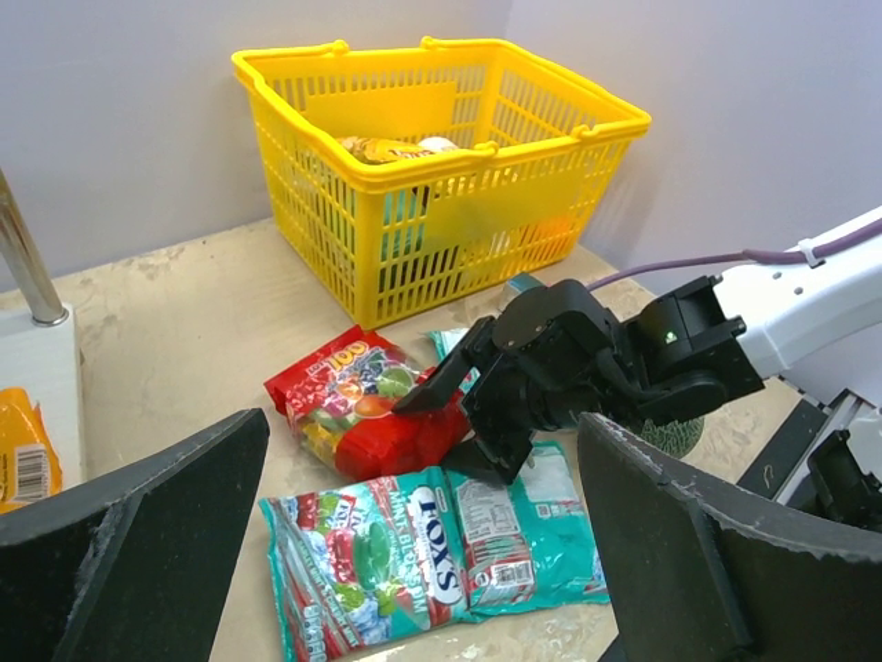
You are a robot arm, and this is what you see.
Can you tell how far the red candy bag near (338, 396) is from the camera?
525 millimetres.
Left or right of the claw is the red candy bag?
Left.
